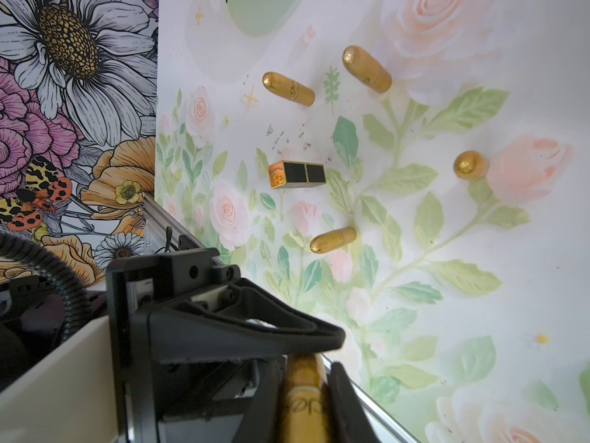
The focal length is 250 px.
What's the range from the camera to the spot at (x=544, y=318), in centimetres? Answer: 19.0 centimetres
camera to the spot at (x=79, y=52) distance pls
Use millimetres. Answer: 500 millimetres
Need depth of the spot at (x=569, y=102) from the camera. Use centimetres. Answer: 17.2 centimetres
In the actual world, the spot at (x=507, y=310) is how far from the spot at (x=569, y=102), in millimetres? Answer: 155 millimetres
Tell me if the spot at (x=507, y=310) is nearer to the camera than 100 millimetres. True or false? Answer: False
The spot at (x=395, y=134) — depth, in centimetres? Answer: 25.1 centimetres
